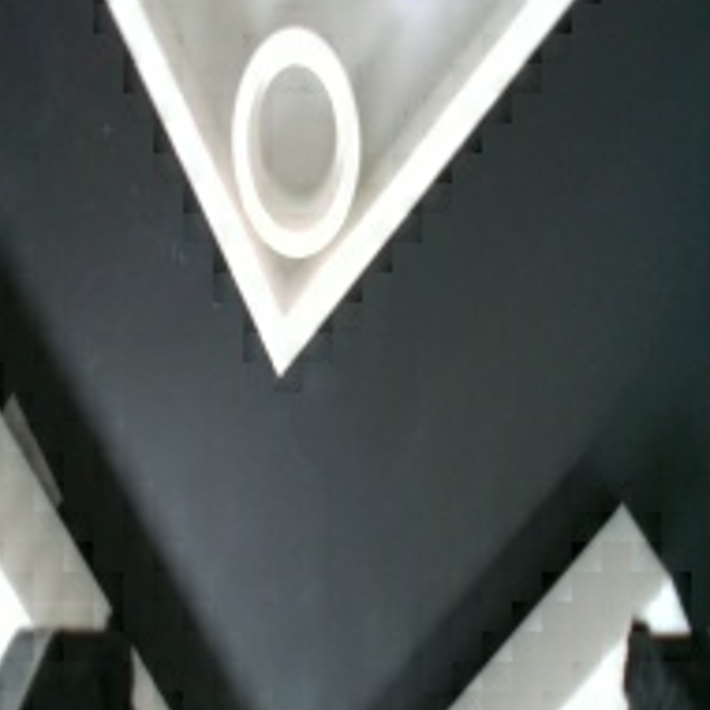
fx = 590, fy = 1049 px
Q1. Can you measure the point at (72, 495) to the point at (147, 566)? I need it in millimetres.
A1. 27 mm

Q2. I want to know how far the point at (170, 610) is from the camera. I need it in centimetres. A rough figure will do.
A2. 20 cm

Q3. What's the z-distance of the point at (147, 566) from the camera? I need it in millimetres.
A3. 196 mm

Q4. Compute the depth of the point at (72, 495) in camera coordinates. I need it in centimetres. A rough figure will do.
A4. 19 cm

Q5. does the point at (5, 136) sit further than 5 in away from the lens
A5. Yes

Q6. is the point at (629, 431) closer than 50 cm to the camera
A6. Yes

